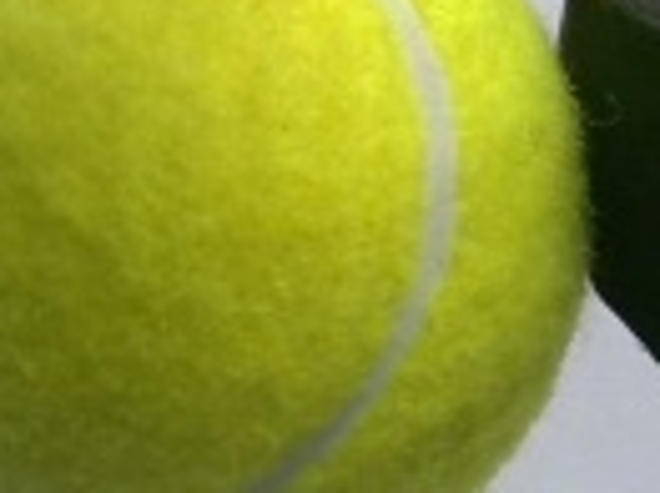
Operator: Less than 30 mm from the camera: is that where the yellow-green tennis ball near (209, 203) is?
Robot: no
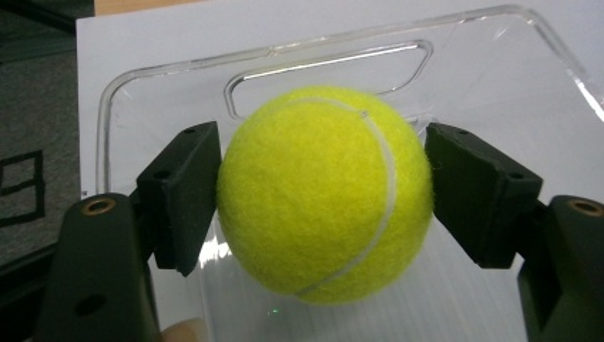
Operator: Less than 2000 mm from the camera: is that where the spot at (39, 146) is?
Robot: yes
